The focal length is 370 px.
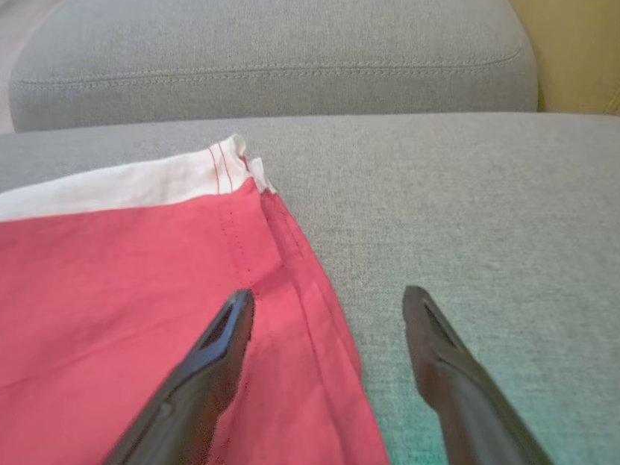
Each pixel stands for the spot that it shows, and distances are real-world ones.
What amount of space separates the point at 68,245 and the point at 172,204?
0.042 m

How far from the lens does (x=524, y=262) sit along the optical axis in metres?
0.135

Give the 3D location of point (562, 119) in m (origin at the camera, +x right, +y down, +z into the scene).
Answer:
(0.145, -0.065, 0.210)

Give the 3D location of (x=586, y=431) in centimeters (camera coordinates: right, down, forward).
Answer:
(7.9, 5.6, 9.5)

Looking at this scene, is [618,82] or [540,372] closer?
[540,372]

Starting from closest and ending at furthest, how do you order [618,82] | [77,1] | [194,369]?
[194,369]
[618,82]
[77,1]

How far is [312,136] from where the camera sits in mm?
204

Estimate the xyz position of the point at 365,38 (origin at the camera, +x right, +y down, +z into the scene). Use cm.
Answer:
(5.0, -17.4, 34.6)

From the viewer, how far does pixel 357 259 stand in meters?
0.140

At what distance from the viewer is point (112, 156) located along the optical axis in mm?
208

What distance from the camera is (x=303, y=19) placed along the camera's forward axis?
0.361 metres

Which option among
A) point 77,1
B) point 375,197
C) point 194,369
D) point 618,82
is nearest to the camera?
point 194,369

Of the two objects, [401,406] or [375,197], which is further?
[375,197]

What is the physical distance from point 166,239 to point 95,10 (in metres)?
0.399

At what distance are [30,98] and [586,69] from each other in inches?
21.17

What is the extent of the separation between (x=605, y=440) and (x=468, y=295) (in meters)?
0.057

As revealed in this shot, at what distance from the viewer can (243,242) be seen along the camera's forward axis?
14.1cm

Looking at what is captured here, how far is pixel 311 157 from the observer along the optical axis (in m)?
0.189

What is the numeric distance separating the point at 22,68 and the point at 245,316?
0.442 m

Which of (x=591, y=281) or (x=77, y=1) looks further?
(x=77, y=1)

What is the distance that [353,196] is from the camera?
16.6cm

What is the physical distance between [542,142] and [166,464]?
215mm

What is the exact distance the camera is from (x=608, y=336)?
0.114 m
